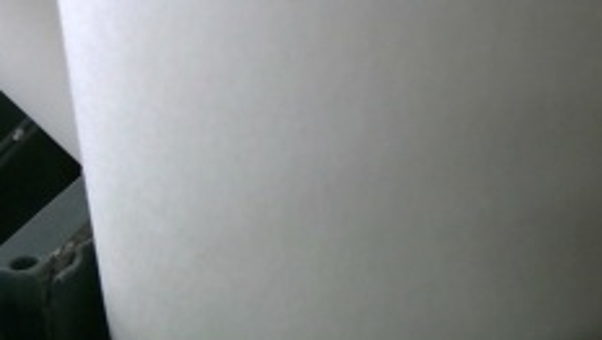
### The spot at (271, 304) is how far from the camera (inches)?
approx. 2.1 in

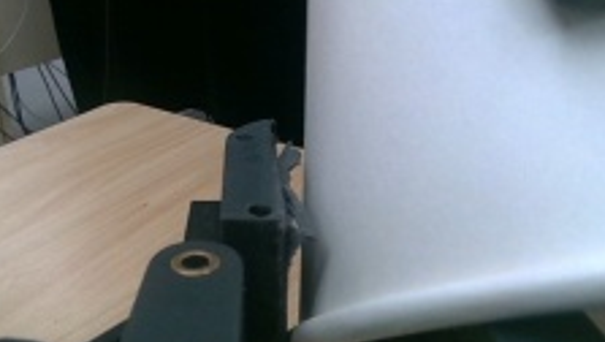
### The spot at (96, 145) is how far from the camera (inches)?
approx. 19.6 in

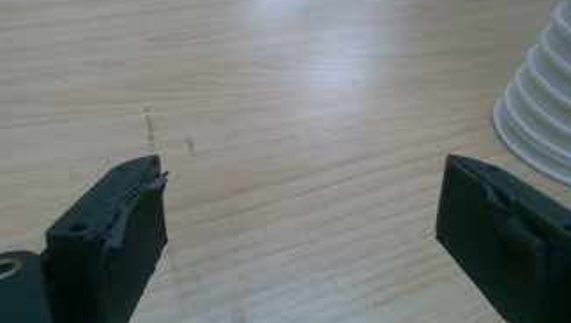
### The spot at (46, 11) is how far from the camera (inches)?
approx. 11.9 in

